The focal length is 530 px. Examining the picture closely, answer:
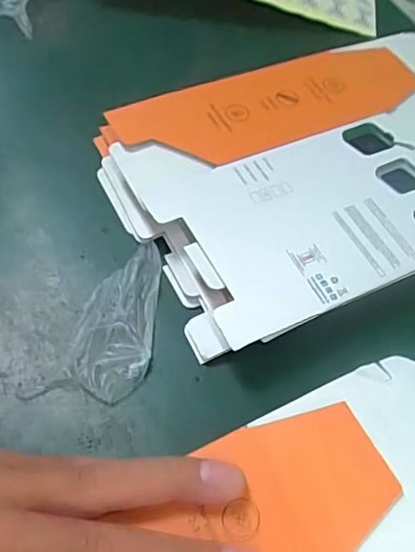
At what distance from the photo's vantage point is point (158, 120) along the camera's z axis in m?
0.31

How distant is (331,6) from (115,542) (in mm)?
396

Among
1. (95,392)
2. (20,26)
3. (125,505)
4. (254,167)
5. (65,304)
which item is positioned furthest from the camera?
(20,26)

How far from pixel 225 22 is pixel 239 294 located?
25.5cm

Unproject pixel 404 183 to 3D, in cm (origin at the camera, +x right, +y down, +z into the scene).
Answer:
(10.6, -4.9, 28.1)

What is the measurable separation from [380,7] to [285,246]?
0.901 feet

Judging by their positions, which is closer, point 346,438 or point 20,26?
point 346,438

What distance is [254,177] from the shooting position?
0.891 feet

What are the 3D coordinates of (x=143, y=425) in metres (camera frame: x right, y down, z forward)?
(-0.027, 0.063, 0.218)

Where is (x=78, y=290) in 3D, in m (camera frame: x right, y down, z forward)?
(-0.060, 0.008, 0.255)

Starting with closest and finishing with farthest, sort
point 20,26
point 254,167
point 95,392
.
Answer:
1. point 95,392
2. point 254,167
3. point 20,26

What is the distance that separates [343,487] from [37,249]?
18.5 centimetres

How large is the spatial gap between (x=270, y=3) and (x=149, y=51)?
0.305ft

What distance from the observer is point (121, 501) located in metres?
0.17

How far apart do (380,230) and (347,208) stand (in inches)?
0.77

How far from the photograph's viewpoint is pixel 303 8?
1.315 feet

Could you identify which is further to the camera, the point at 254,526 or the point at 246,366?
the point at 246,366

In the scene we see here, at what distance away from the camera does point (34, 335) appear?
0.24 meters

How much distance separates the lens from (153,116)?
0.31 metres

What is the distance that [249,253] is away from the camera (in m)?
0.24

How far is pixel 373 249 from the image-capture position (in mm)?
250

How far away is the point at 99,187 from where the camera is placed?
299 mm
